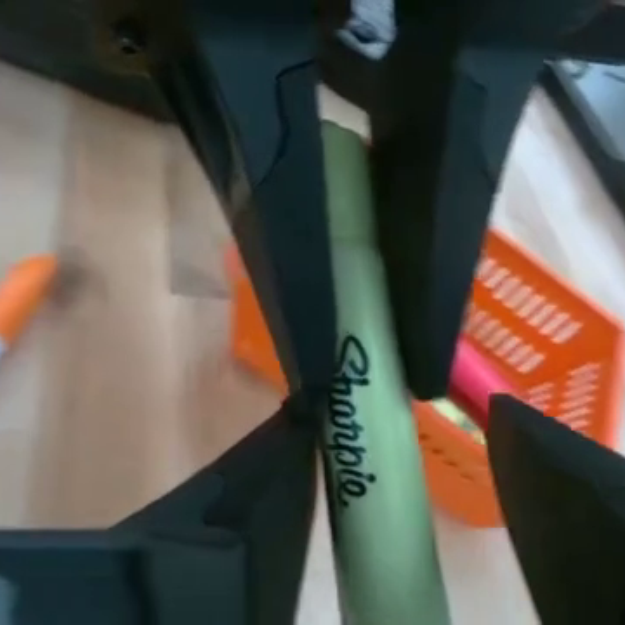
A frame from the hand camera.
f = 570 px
> Which would be closer to the fingertips, the orange bin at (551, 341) or the yellow-green Sharpie marker?
The yellow-green Sharpie marker.
